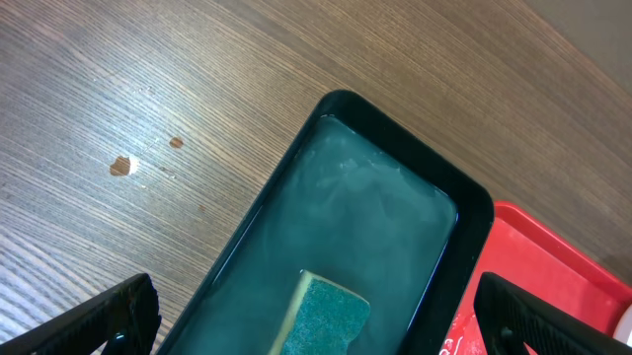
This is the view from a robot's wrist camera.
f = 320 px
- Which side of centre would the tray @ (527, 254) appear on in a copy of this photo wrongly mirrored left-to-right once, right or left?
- left
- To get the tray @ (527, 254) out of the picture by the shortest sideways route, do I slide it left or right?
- right
